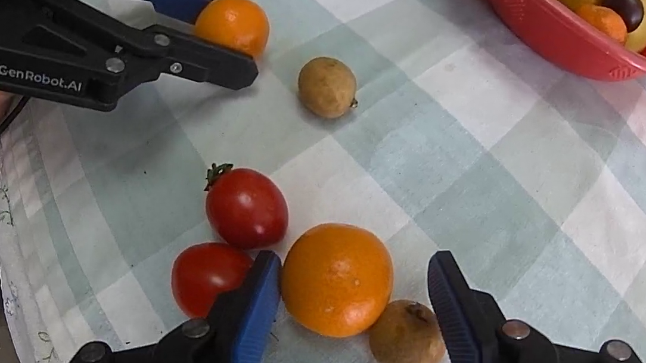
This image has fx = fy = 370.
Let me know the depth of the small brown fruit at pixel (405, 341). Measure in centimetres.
10.7 centimetres.
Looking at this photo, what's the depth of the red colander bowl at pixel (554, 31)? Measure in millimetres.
167 millimetres.
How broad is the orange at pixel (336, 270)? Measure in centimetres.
3.6 centimetres.
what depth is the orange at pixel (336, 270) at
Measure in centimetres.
10.7 centimetres.
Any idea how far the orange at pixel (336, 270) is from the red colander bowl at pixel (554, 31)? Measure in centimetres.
16.7 centimetres.
